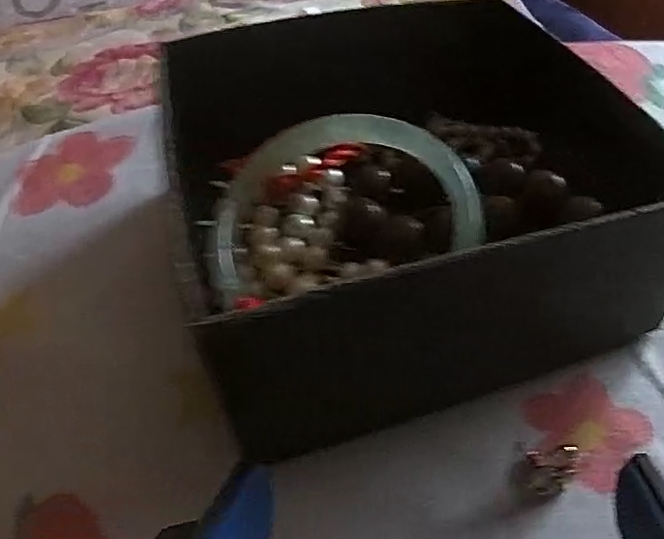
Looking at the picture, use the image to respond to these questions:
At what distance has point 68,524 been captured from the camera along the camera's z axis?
12.9cm

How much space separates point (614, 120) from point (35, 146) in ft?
0.786

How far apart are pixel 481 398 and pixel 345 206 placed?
0.064 m

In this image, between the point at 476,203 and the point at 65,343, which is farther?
the point at 65,343

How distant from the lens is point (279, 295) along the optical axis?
0.154 m

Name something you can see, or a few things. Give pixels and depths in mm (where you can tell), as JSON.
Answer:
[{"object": "black box", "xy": [447, 333], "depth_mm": 120}, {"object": "small earring", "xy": [549, 468], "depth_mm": 130}, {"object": "jade bangle", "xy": [341, 130]}]

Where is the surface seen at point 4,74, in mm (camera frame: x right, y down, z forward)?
(-594, -347, 904)

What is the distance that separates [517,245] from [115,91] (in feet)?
2.830

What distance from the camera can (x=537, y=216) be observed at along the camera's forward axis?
0.485 feet

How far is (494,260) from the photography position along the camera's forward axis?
0.356ft

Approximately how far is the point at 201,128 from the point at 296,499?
12.6 centimetres

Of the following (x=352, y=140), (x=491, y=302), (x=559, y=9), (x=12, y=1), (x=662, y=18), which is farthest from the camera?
(x=12, y=1)

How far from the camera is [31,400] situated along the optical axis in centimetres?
15.5

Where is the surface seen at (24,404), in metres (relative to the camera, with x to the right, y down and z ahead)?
(-0.091, 0.036, 0.154)

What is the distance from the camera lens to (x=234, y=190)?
0.518 ft

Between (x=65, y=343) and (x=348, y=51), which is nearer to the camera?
(x=65, y=343)

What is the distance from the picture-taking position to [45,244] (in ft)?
0.662

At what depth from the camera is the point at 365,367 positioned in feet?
0.394
